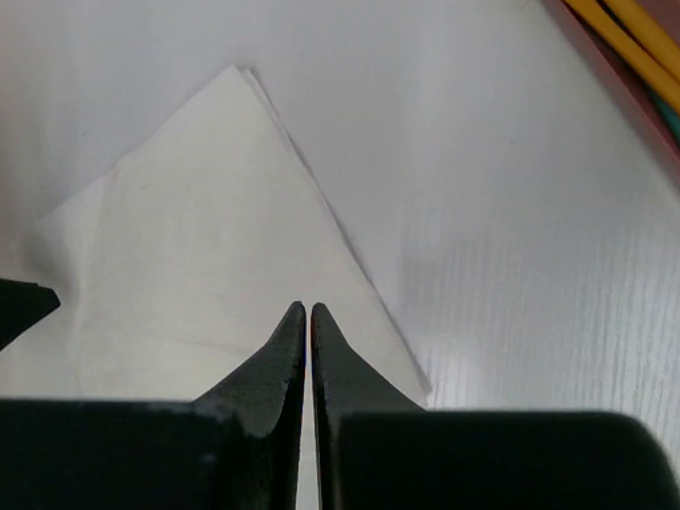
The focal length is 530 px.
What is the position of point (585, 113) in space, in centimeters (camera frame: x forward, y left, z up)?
(23.7, -10.9, 6.3)

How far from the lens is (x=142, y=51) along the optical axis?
0.299 m

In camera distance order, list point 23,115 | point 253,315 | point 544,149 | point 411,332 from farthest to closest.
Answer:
point 23,115 → point 253,315 → point 411,332 → point 544,149

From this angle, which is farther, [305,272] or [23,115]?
[23,115]

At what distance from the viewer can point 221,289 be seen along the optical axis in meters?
0.292

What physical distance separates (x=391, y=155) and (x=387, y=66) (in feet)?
0.146

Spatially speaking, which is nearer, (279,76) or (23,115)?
(279,76)

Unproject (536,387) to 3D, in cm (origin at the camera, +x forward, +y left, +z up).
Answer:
(24.9, -9.1, -6.2)

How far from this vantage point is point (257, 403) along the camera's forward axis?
78mm

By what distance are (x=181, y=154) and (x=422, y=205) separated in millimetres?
140

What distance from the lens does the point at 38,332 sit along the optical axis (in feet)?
1.089

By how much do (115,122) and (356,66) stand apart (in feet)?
0.491

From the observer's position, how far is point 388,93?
10.25 inches

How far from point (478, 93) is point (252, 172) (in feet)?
0.401

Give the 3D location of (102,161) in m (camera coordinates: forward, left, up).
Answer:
(0.311, 0.144, 0.057)

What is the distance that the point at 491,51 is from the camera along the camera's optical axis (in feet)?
0.807

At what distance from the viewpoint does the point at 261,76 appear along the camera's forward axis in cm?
27.9

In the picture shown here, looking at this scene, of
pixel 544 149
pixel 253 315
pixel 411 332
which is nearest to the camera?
pixel 544 149

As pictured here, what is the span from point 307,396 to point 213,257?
0.221 m

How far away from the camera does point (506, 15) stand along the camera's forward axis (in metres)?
0.243

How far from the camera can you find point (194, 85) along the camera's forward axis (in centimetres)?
29.0

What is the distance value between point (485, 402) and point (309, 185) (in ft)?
0.455

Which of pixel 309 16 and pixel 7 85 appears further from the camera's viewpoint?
pixel 7 85
